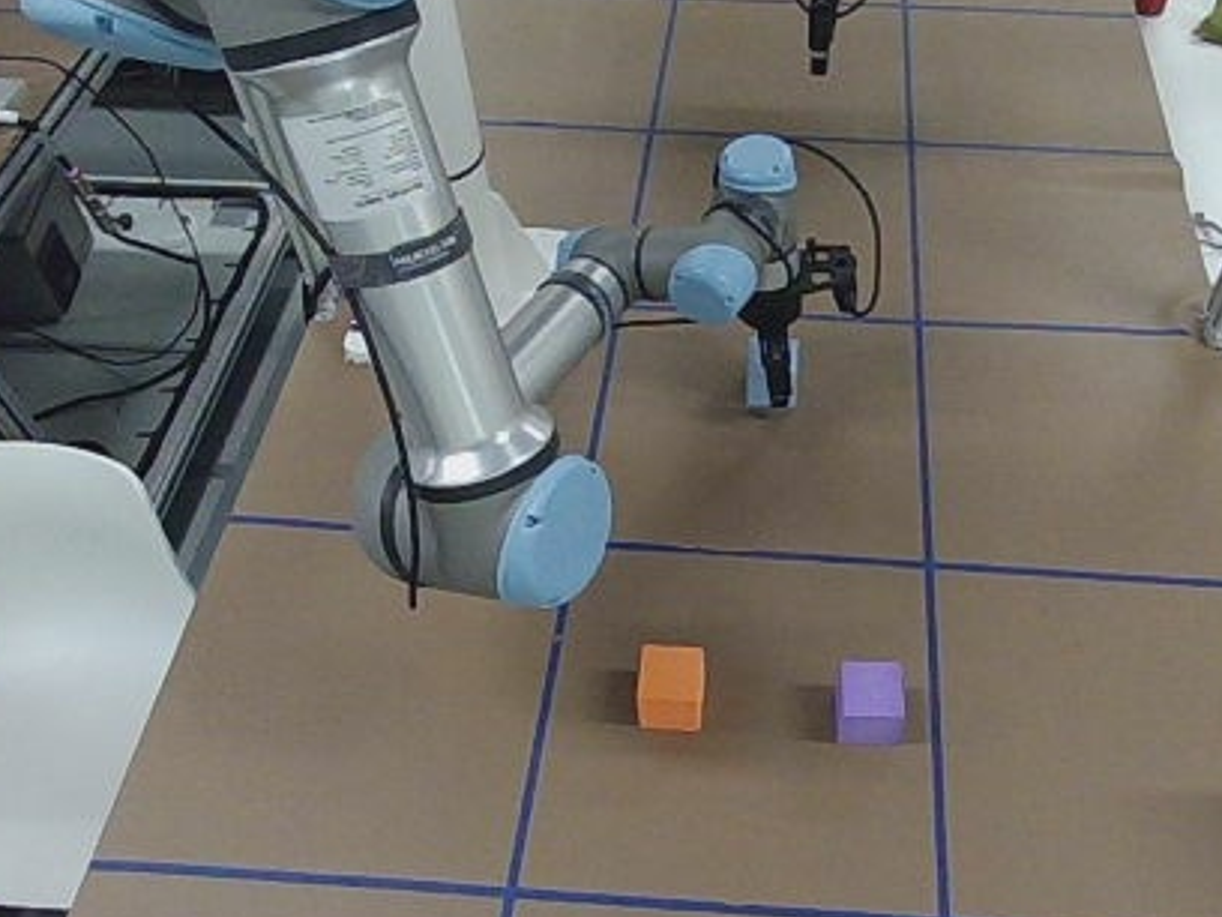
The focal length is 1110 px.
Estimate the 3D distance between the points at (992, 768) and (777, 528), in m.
0.361
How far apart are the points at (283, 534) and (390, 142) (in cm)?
70.0
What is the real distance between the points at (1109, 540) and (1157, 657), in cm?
15.8
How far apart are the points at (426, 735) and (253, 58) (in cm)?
66.5
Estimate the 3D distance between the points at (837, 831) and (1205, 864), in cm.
34.4
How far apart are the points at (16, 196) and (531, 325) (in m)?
1.195
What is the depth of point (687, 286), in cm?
105.2
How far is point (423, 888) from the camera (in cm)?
101.9
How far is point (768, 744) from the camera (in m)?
1.104
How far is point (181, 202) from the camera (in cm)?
270.9
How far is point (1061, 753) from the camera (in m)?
1.100
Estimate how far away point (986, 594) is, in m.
1.212
